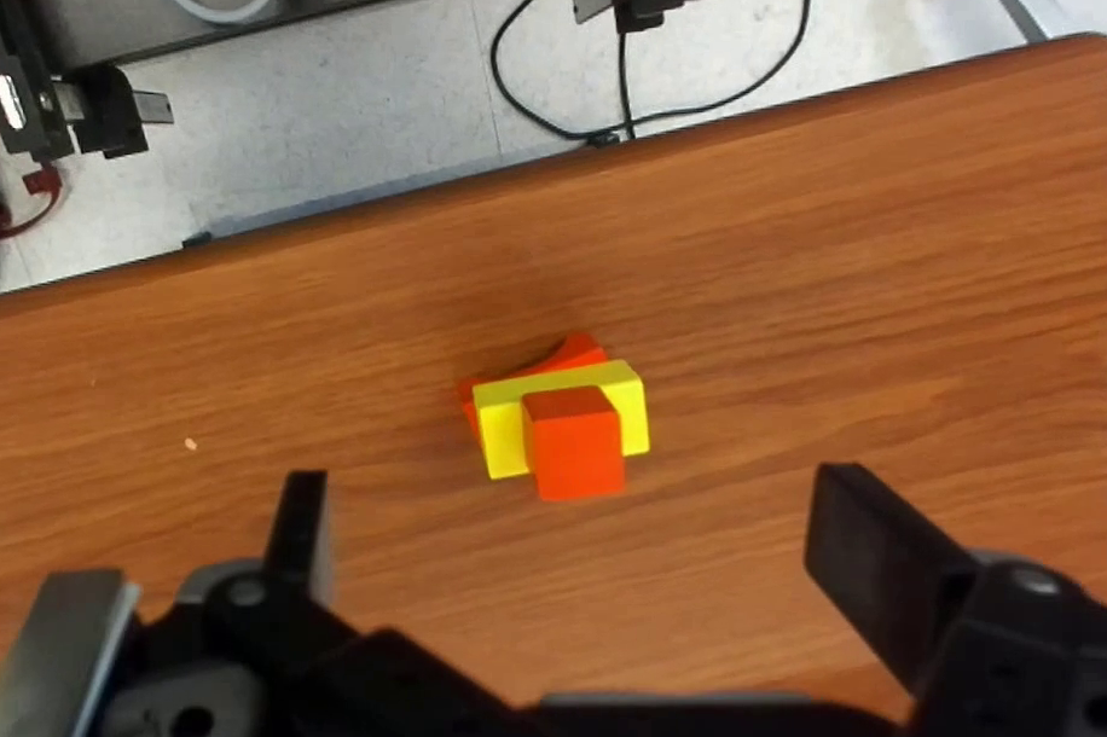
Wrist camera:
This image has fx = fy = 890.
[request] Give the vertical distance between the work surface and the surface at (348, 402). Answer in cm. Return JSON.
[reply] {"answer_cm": 0.0}
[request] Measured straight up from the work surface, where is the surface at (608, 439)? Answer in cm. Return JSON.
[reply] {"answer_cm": 8.2}
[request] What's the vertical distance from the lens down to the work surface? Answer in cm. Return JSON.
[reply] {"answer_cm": 36.5}
